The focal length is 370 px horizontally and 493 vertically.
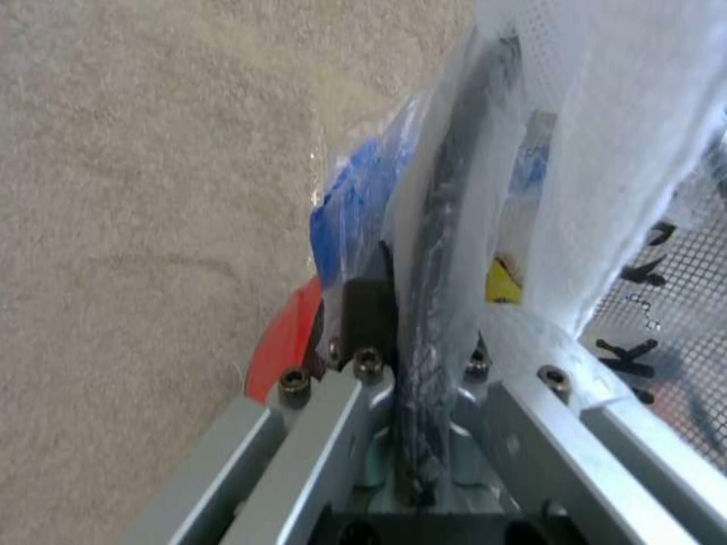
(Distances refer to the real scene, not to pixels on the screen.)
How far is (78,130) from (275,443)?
357 mm

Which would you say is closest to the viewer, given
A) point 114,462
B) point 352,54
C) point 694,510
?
point 694,510

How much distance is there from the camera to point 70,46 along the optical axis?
1.105ft

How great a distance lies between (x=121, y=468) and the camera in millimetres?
297

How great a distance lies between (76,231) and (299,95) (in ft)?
0.863

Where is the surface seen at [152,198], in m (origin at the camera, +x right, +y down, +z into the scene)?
(-0.198, -0.051, 0.348)

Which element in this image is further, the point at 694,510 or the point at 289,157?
the point at 289,157

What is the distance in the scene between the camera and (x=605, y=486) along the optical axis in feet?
0.201

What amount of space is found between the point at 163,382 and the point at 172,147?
0.564 feet

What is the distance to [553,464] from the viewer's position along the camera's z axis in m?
0.069

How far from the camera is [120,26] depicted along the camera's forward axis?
0.364 m

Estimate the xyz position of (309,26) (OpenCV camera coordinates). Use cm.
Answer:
(-7.1, -24.6, 49.5)

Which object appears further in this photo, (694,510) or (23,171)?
(23,171)

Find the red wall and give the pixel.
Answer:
[285, 341]

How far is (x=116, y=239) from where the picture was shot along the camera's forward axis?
325 millimetres

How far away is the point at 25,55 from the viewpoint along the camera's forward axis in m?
0.317

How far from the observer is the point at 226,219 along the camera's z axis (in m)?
0.382

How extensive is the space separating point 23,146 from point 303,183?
250 mm
